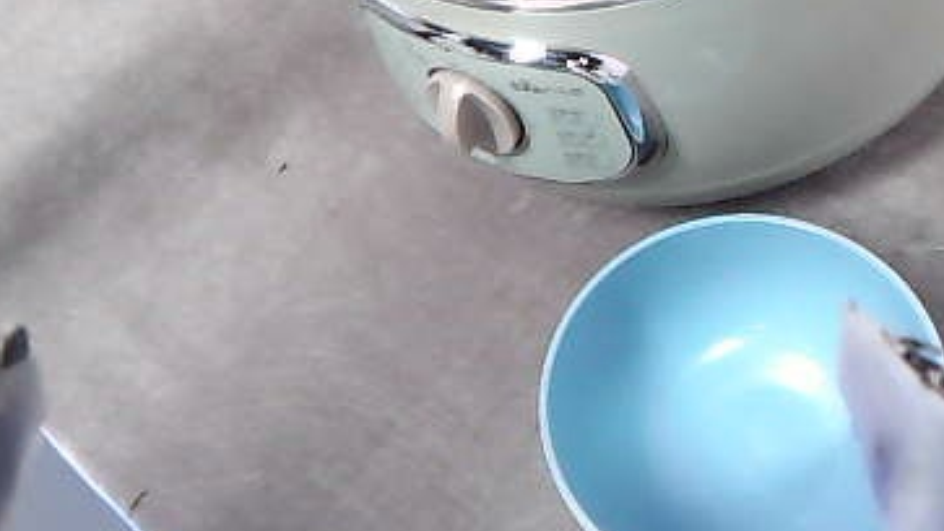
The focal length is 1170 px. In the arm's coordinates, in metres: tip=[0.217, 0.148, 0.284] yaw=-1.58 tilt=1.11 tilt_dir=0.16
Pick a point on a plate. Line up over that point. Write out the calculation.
Plate: pixel (708, 412)
Spot straight below the gripper: below the picture
Gap right in the picture ≈ 0.010 m
Gap up in the picture ≈ 0.117 m
Picture right, in the arm's axes = (cos(yaw), sin(yaw)) = (cos(-1.58), sin(-1.58)) = (-0.009, -1.000)
Picture up, in the arm's axes = (-sin(yaw), cos(yaw)) = (1.000, -0.009)
Move = gap right × picture right + gap up × picture up = 0.010 × (-0.009, -1.000) + 0.117 × (1.000, -0.009) = (0.117, -0.011) m
Goal = tip + move = (0.217, 0.148) + (0.117, -0.011) = (0.334, 0.137) m
Distance to move = √(0.117² + (-0.011)²) = 0.118 m
Already lined up (within 0.02 m)? 0.118 ≥ 0.02, so no
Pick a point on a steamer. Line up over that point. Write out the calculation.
Steamer: pixel (771, 81)
Spot straight below the gripper: below the picture
Gap right in the picture ≈ 0.049 m
Gap up in the picture ≈ 0.186 m
Picture right, in the arm's axes = (cos(yaw), sin(yaw)) = (cos(-1.58), sin(-1.58)) = (-0.009, -1.000)
Picture up, in the arm's axes = (-sin(yaw), cos(yaw)) = (1.000, -0.009)
Move = gap right × picture right + gap up × picture up = 0.049 × (-0.009, -1.000) + 0.186 × (1.000, -0.009) = (0.186, -0.051) m
Goal = tip + move = (0.217, 0.148) + (0.186, -0.051) = (0.403, 0.097) m
Distance to move = √(0.186² + (-0.051)²) = 0.193 m
Already lined up (within 0.02 m)? 0.193 ≥ 0.02, so no
